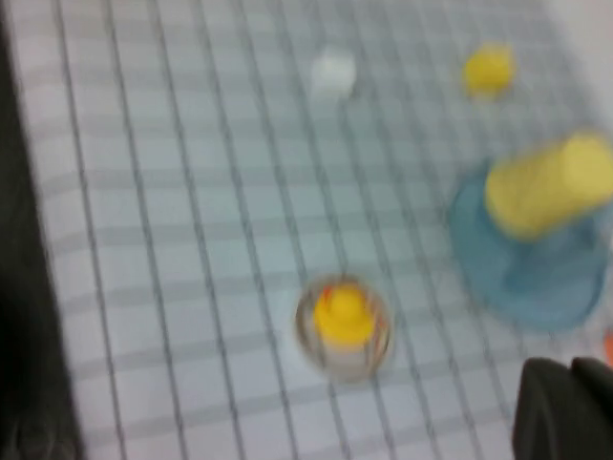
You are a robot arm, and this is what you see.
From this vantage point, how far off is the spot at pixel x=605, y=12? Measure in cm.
72.9 centimetres

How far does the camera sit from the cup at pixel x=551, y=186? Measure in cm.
48.3 centimetres

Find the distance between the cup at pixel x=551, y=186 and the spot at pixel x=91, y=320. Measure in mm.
350 millimetres

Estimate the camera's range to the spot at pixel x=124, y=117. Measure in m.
0.510 metres

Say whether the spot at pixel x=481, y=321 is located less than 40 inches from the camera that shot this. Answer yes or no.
yes

